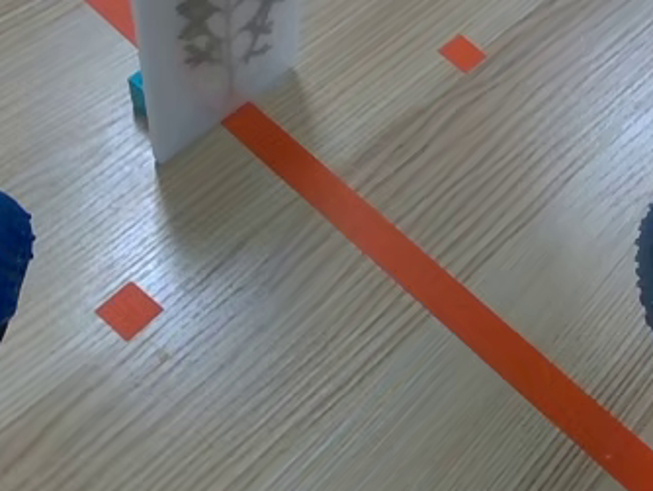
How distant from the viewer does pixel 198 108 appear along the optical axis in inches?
13.41

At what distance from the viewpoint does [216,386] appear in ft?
0.994

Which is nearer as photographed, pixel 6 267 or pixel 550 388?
pixel 6 267

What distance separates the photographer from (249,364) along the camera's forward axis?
308 millimetres

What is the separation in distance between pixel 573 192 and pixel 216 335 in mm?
180

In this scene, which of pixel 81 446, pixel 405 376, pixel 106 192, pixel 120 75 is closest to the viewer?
pixel 81 446

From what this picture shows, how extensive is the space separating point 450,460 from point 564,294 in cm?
9.1

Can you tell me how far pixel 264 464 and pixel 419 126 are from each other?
0.177 meters

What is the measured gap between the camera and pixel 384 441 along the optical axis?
30.0 centimetres

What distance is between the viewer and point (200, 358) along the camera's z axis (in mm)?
307

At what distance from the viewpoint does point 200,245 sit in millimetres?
331

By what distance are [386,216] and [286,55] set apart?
96mm

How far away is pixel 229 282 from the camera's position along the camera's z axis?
0.324 meters

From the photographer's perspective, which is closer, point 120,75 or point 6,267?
point 6,267

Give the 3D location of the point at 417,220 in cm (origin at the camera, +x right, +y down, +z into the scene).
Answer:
(4.0, -1.2, 35.0)

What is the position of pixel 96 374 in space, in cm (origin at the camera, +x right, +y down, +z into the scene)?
(-9.0, 5.0, 30.0)

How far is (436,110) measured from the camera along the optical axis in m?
0.382

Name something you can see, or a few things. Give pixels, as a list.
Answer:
- small blue block (135,92)
